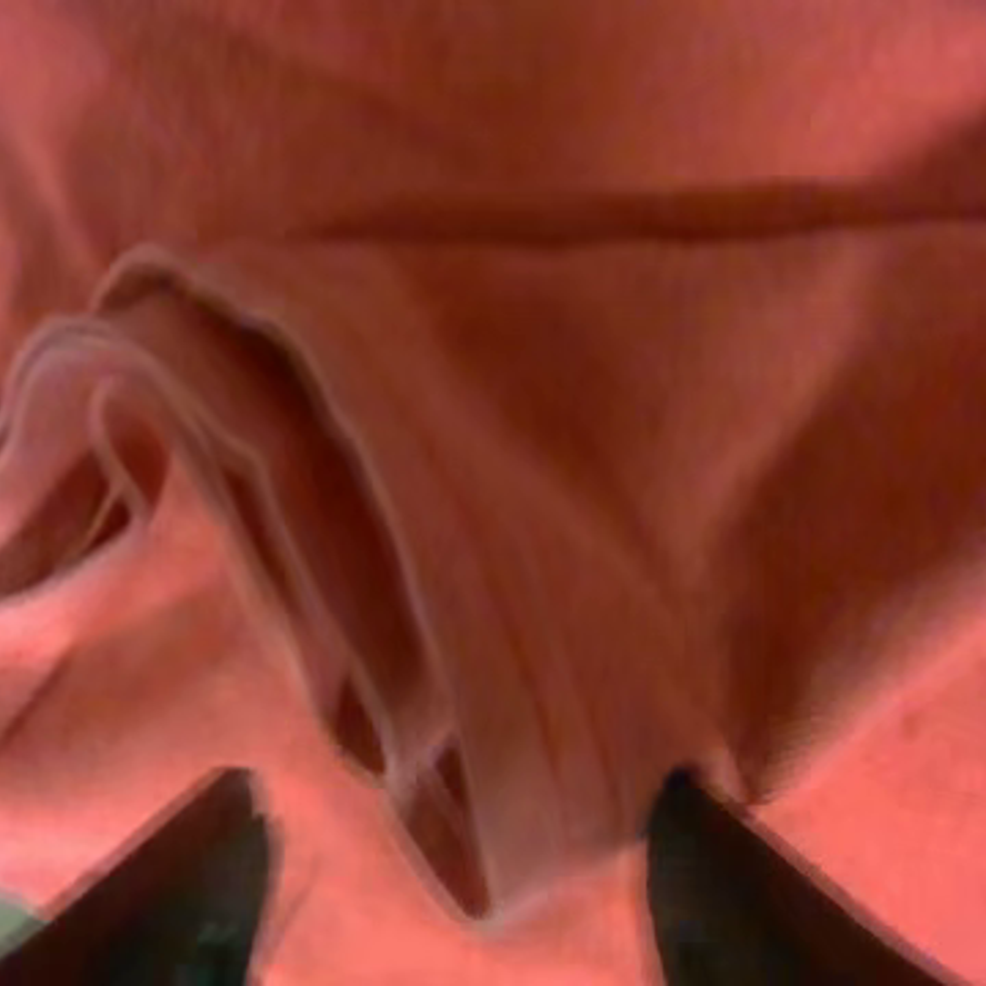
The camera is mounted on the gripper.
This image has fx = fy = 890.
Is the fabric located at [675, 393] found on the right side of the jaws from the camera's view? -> yes
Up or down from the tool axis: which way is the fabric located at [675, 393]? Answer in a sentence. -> To aim directly at the fabric located at [675, 393], the end effector must shift, in its own frame, up.
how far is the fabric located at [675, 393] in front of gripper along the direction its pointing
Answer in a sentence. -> Only counting the approach direction, the fabric located at [675, 393] is forward of the fingertip plane by 3.1 centimeters.
